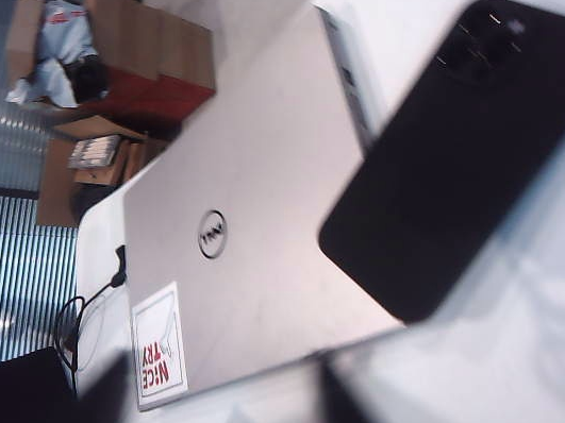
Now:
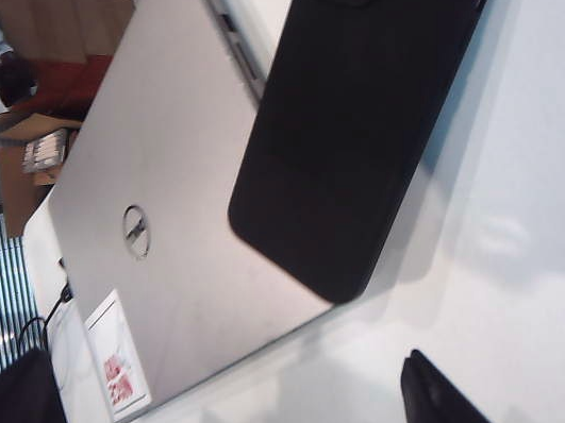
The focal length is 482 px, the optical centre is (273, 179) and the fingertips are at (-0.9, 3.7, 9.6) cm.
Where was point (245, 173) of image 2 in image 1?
[344, 202]
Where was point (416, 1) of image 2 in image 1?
[530, 94]
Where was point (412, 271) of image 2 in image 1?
[476, 311]
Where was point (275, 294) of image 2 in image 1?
[343, 308]
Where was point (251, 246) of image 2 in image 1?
[333, 262]
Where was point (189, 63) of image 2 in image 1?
[305, 101]
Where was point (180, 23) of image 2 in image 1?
[304, 67]
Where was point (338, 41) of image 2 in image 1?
[456, 112]
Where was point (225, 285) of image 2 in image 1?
[293, 294]
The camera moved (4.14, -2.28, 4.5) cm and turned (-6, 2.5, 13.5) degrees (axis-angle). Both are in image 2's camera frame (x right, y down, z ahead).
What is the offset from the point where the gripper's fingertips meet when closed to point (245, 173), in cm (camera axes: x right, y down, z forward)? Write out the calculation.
In image 1: (344, 202)
Lens distortion: small
Without the rotation = (344, 202) rotated by (6, -2.5, -13.5) degrees = (320, 137)
Shift in x = 320 - 245 = 75 px
Pixels from centre = 320 - 273 = 47 px
Depth = (focal length * move right - pixels from centre * move ahead) / shift = (482 * 4.14 - 47 * 4.5) / 75 = (1995.48 - 211.5) / 75 = 1783.98 / 75 = 23.8 cm
Right of the camera = (x - centre x) * depth / focal length = (245 - 273) * 23.8 / 482 = -1.4 cm
Down from the camera = (y - centre y) * depth / focal length = (173 - 179) * 23.8 / 482 = -0.3 cm
Offset = (right, down, depth) - fingertips = (-1.4, -0.3, 23.8) - (-0.9, 3.7, 9.6) = (-0.5, -4.0, 14.2) cm
Is that point where the fingertips would close? no
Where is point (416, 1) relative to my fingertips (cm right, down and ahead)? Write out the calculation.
In image 1: (530, 94)
Lens distortion: small
Without the rotation = (530, 94) rotated by (6, -2.5, -13.5) degrees = (478, -13)
Shift in x = 478 - 416 = 62 px
Pixels from centre = 478 - 273 = 205 px
Depth = (focal length * move right - pixels from centre * move ahead) / shift = (482 * 4.14 - 205 * 4.5) / 62 = (1995.48 - 922.5) / 62 = 1072.98 / 62 = 17.3 cm
Right of the camera = (x - centre x) * depth / focal length = (416 - 273) * 17.3 / 482 = 5.1 cm
Down from the camera = (y - centre y) * depth / focal length = (1 - 179) * 17.3 / 482 = -6.4 cm
Offset = (right, down, depth) - fingertips = (5.1, -6.4, 17.3) - (-0.9, 3.7, 9.6) = (6.0, -10.1, 7.7) cm
Is that point where the fingertips would close? no
